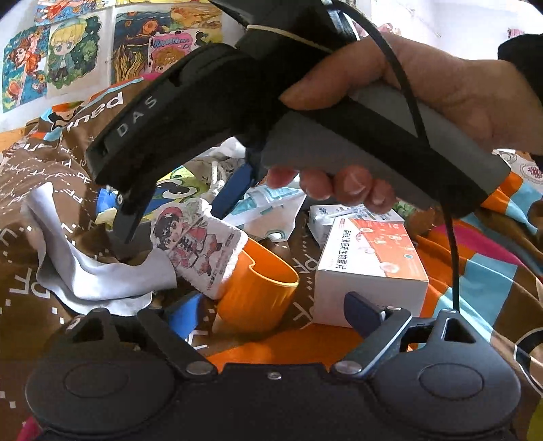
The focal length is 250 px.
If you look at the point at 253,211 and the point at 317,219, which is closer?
the point at 253,211

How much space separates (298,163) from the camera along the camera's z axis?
4.70 inches

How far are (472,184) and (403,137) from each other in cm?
3.7

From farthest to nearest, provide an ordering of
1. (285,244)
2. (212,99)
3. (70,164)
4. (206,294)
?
1. (70,164)
2. (285,244)
3. (206,294)
4. (212,99)

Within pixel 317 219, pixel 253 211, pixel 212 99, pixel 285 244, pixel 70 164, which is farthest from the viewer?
pixel 70 164

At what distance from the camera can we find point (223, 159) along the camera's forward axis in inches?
11.85

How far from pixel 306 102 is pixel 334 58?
0.077 feet

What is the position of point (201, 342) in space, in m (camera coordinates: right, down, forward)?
(-0.043, 0.064, 0.136)

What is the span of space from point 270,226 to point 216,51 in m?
0.162

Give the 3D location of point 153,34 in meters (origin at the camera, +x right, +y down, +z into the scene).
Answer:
(-0.540, -0.891, 0.770)

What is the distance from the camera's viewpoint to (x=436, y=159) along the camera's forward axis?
87 mm

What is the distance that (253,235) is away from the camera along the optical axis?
0.222 meters

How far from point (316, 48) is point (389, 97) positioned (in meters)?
0.037

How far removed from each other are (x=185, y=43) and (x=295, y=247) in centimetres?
116.4

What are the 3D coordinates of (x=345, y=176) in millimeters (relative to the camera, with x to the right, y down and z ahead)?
(32, -26, 109)

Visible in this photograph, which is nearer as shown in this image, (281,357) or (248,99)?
(248,99)

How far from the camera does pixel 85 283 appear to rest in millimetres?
146

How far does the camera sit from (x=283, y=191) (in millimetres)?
223

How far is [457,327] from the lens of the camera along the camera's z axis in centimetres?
7.2

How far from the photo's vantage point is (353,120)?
9.5 cm

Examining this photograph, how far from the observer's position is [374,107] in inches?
3.57

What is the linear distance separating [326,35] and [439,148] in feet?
0.218

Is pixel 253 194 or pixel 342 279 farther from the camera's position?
pixel 253 194
